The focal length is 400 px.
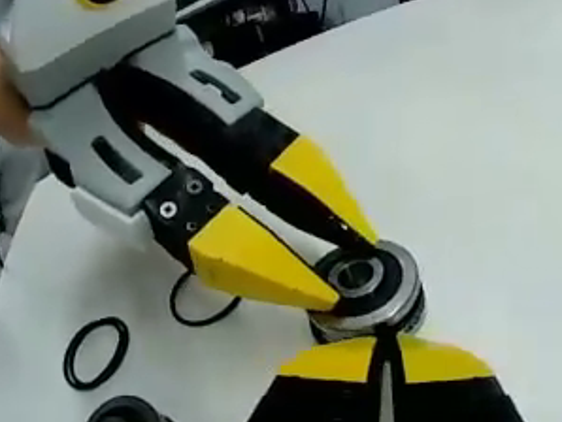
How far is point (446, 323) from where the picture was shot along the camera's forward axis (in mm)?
125

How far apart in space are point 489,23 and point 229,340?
421 millimetres

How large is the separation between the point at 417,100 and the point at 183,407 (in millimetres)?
246

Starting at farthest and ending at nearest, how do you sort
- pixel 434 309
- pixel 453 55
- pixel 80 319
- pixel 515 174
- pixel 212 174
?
1. pixel 453 55
2. pixel 212 174
3. pixel 80 319
4. pixel 515 174
5. pixel 434 309

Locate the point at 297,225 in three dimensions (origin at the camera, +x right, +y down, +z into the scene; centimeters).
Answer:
(0.6, 0.5, 14.8)

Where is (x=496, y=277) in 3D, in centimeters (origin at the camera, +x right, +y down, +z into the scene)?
(7.6, 2.7, 12.9)

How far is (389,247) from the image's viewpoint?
13.4cm

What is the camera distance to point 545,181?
153 mm

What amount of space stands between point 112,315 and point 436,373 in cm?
17.5

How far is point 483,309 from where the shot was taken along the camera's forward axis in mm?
122

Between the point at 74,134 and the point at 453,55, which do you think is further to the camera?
the point at 453,55

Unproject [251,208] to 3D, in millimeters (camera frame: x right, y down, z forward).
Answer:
(-17, -1, 233)

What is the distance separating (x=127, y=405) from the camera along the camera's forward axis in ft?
0.407

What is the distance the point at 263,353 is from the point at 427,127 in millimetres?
171

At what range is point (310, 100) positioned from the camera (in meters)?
0.344

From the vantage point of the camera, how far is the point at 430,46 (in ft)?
1.195

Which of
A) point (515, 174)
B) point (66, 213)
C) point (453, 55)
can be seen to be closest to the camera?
point (515, 174)

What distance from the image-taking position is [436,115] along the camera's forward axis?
0.790 feet

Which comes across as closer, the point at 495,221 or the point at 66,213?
the point at 495,221

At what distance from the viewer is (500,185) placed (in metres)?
0.165

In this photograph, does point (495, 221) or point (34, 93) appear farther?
point (495, 221)

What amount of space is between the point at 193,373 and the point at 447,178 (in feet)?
0.491

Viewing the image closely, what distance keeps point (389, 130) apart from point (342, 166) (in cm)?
4.5
